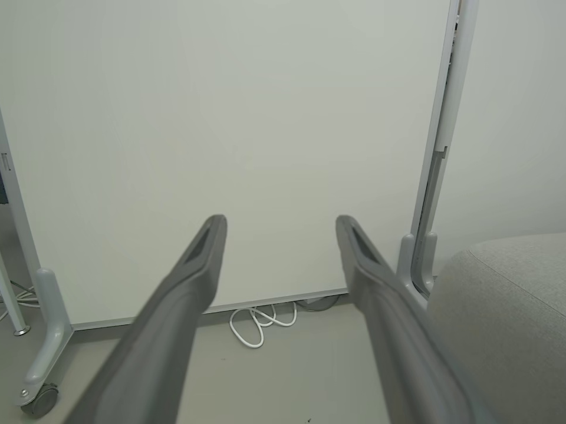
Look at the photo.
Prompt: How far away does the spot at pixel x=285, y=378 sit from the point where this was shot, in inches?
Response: 27.0

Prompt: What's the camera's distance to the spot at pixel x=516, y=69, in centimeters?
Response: 72.0

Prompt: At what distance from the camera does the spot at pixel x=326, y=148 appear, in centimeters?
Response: 70.1

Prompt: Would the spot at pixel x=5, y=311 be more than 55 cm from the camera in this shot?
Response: yes

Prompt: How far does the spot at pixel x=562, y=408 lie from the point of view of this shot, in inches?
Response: 14.2

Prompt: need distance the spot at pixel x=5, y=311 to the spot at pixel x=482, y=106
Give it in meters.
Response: 1.513

